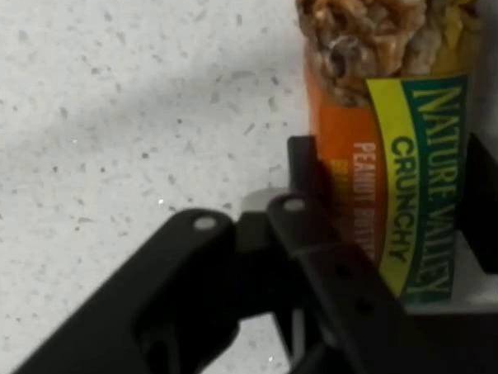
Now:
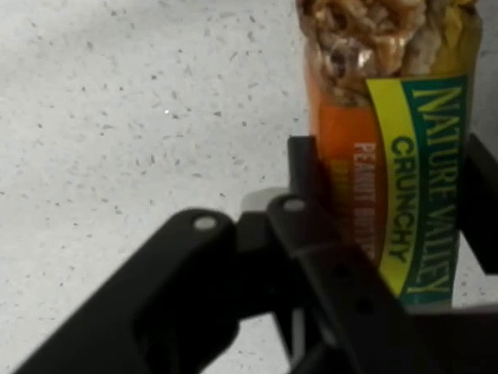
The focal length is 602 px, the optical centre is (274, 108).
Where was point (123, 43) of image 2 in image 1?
[106, 110]
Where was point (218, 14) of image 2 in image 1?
[230, 74]
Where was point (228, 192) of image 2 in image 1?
hidden
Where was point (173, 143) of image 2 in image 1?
hidden
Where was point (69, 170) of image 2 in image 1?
[35, 276]
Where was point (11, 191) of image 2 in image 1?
out of view
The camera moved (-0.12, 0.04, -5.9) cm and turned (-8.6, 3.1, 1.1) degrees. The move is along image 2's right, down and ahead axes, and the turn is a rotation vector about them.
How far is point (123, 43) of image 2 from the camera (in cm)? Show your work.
Match in image 1: (106, 110)
Lens distortion: small
Without the rotation = (106, 110) rotated by (8.6, -3.1, -1.1) degrees = (67, 22)
Shift in x = 67 - 123 = -56 px
Pixels from centre = 67 - 274 = -207 px
Depth = (focal length · move right - pixels from centre · move ahead) / shift = (602 · (-0.12) - (-207) · (-5.9)) / (-56) = (-72.24 - 1221.3) / (-56) = -1293.54 / (-56) = 23.1 cm
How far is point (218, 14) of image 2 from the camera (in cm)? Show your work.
Match in image 1: (230, 74)
Lens distortion: small
Without the rotation = (230, 74) rotated by (8.6, -3.1, -1.1) degrees = (194, -17)
Shift in y = -17 - 14 = -31 px
Pixels from centre = -17 - 108 = -125 px
Depth = (focal length · move down - pixels from centre · move ahead) / shift = (602 · 0.04 - (-125) · (-5.9)) / (-31) = (24.08 - 737.5) / (-31) = -713.42 / (-31) = 23.0 cm
